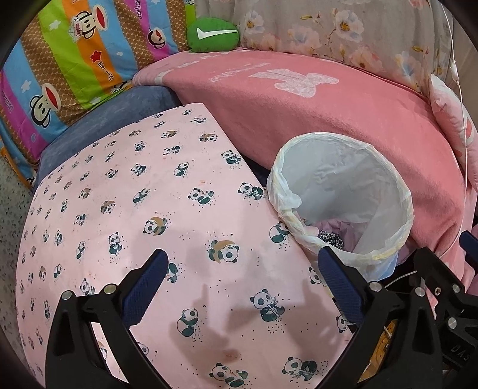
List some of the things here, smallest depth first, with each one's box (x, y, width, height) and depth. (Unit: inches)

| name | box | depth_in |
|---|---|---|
| pink cloth | [16, 104, 335, 285] | 6.6 |
| pink cloth | [313, 219, 47, 33] | 13.6 |
| white lined trash bin | [267, 132, 146, 149] | 15.1 |
| pink blanket | [133, 50, 344, 237] | 15.9 |

